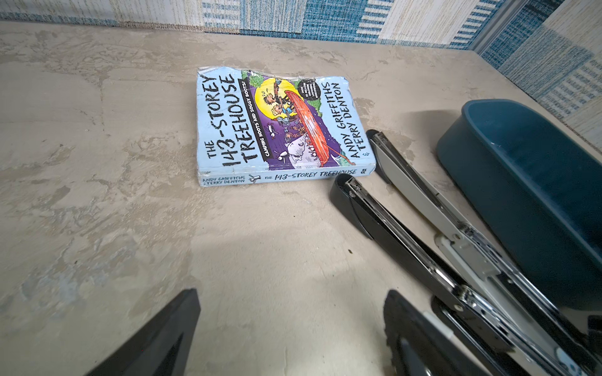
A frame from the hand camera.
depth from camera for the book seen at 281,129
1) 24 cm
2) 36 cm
1
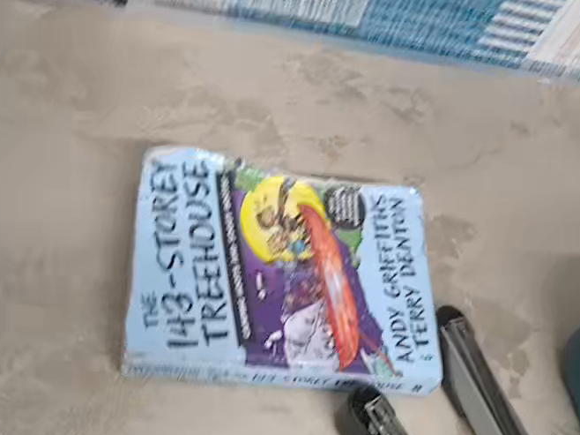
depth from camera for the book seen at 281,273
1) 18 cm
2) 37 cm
2
